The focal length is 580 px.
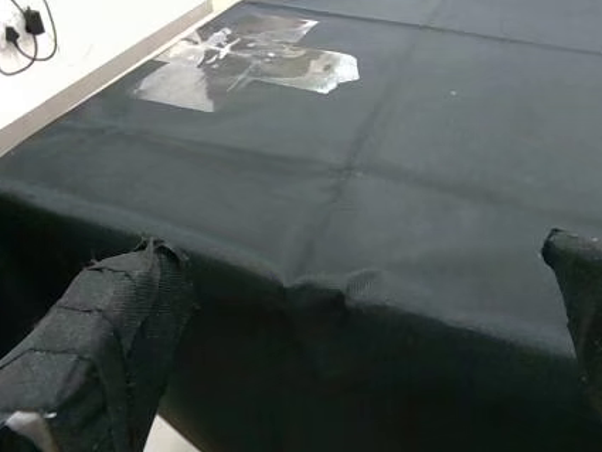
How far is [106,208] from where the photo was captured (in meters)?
0.24

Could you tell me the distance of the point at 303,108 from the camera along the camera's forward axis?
31.2 centimetres

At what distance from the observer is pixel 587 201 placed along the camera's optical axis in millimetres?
245

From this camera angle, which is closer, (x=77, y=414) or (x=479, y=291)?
(x=77, y=414)

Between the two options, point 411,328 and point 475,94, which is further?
point 475,94

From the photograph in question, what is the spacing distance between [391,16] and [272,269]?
0.29 meters

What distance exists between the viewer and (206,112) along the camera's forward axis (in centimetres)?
30.9

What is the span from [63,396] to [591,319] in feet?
0.24

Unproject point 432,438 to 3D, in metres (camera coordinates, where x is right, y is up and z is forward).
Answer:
(0.049, -0.079, 0.212)

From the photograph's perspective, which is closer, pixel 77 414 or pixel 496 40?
pixel 77 414

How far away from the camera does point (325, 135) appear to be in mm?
290

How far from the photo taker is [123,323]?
76 millimetres

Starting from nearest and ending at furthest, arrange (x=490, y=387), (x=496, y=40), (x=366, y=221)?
(x=490, y=387), (x=366, y=221), (x=496, y=40)

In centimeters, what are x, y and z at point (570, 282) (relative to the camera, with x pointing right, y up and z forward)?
(4.5, -1.0, 9.4)

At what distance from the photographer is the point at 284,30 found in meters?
0.40

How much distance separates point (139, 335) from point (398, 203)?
17.8 centimetres

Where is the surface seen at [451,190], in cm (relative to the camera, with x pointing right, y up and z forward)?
(6.7, 1.6, 25.2)

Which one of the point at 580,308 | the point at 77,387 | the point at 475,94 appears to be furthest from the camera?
the point at 475,94

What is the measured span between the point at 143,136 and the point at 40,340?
23.1 centimetres

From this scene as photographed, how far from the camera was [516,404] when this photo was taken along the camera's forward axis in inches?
7.50

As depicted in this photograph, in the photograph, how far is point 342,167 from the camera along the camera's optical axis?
267 mm

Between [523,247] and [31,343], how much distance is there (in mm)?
193

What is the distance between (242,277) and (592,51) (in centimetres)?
30.9
